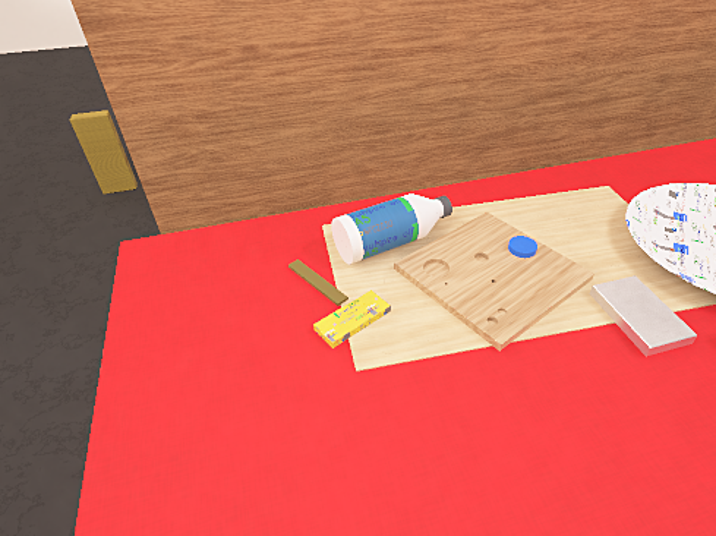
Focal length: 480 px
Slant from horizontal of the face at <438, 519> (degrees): 0 deg
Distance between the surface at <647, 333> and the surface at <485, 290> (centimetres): 18 cm
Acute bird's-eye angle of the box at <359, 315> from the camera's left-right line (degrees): 39 deg
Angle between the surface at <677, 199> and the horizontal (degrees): 24 deg
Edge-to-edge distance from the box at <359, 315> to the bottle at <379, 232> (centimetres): 5 cm
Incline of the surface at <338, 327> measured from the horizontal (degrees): 1 deg
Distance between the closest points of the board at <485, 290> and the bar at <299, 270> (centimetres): 8 cm
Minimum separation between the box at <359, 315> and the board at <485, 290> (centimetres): 5 cm
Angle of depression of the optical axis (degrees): 41 deg
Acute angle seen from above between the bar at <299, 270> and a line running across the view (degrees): 48 deg
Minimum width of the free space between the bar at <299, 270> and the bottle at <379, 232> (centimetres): 4 cm
